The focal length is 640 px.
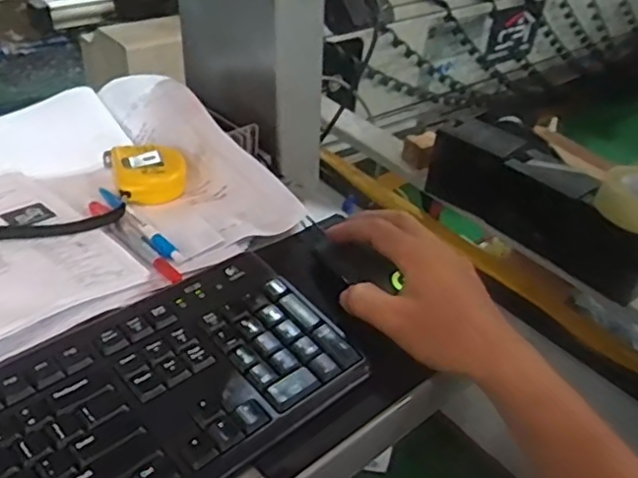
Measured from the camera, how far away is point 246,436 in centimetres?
38.7

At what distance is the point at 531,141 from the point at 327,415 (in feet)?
3.039

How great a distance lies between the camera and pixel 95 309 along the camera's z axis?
0.449 meters

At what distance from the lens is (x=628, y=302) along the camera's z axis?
3.444 feet

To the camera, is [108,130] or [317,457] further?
[108,130]

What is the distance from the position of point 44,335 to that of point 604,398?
990mm

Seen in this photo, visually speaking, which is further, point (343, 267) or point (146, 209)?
point (146, 209)

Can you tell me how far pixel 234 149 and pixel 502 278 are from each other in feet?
2.646

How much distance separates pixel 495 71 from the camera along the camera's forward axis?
9.152 ft

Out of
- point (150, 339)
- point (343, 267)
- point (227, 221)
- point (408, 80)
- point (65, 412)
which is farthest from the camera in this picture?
point (408, 80)

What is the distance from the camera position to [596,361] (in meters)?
1.113

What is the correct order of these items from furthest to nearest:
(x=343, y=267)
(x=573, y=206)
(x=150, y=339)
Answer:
(x=573, y=206), (x=343, y=267), (x=150, y=339)

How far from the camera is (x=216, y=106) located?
2.361 ft

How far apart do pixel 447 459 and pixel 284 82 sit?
1136 millimetres

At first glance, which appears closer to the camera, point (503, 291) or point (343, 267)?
point (343, 267)

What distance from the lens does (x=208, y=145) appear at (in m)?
0.608

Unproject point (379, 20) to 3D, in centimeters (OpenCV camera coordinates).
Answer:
(6.4, -23.1, 67.5)

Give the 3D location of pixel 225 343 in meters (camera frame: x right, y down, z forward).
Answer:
(-0.063, 0.071, 0.436)

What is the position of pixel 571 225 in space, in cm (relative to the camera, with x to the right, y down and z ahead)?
(40.1, -2.1, 101.8)

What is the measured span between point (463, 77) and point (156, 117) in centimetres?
225.3

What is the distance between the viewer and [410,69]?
7.994ft

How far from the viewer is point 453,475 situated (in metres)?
1.483

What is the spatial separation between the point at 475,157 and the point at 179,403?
2.790 feet
